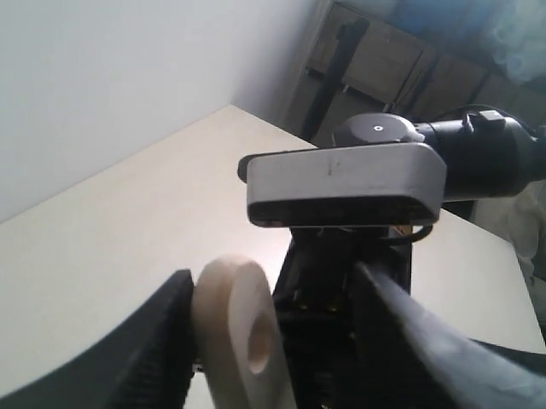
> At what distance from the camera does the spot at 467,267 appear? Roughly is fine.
Approximately 762 mm
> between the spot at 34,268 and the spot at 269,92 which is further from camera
The spot at 269,92
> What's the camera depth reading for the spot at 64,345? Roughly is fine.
Approximately 376 mm
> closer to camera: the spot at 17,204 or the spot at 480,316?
The spot at 17,204
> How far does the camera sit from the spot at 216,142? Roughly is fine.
Approximately 799 mm
